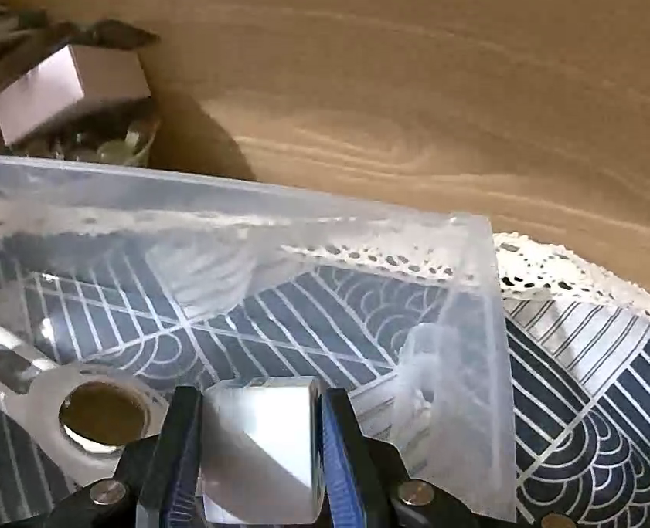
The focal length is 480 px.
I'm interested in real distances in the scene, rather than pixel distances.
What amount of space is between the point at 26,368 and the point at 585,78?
305mm

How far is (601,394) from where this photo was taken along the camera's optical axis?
205mm

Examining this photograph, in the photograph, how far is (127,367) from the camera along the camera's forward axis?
0.193m

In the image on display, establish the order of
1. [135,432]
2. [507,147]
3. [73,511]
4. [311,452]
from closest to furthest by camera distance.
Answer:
[73,511], [311,452], [135,432], [507,147]

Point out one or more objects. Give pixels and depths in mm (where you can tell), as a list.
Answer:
- white cube (260,448): 108 mm
- clear plastic bin (486,270)
- round brown lens (90,417): 133 mm

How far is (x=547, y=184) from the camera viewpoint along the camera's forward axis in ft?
0.874

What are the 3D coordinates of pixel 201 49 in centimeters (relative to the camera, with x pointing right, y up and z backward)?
(-7.1, 13.2, -26.4)

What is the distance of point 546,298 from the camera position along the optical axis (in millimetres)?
233

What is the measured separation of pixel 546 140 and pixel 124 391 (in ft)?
0.819

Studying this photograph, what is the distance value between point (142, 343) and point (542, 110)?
24.3 centimetres

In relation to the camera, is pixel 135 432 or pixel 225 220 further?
pixel 225 220

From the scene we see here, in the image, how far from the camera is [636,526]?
0.147 metres

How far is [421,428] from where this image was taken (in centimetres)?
18.2

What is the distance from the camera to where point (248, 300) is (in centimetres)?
23.0

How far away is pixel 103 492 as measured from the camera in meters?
0.070

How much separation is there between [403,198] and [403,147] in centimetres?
3.5

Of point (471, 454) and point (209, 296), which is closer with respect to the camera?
point (471, 454)

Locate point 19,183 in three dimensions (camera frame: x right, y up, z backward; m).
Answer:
(-0.150, 0.043, -0.201)
